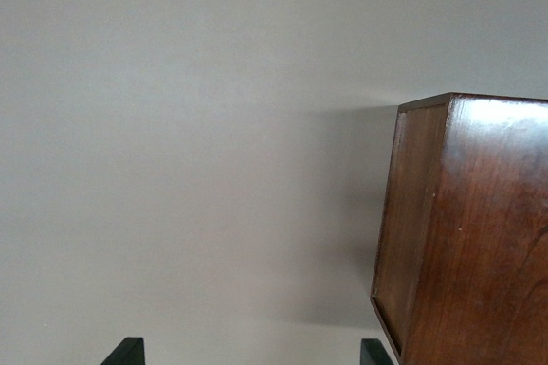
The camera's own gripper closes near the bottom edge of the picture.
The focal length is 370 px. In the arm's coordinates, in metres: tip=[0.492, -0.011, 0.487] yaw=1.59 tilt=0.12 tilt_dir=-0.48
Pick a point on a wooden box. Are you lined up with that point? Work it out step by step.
Wooden box: at (473, 293)
Where the gripper would land: (285, 200)
Gap right in the picture ≈ 0.235 m
Gap up in the picture ≈ -0.086 m
Picture right, in the arm's axes = (cos(yaw), sin(yaw)) = (cos(1.59), sin(1.59)) = (-0.019, 1.000)
Picture up, in the arm's axes = (-sin(yaw), cos(yaw)) = (-1.000, -0.019)
Move = gap right × picture right + gap up × picture up = 0.235 × (-0.019, 1.000) + (-0.086) × (-1.000, -0.019) = (0.082, 0.237) m
Target = tip + move = (0.492, -0.011) + (0.082, 0.237) = (0.574, 0.226) m
Length of the move = √(0.082² + 0.237²) = 0.251 m
Lined up (within 0.02 m)? 0.251 ≥ 0.02, so no
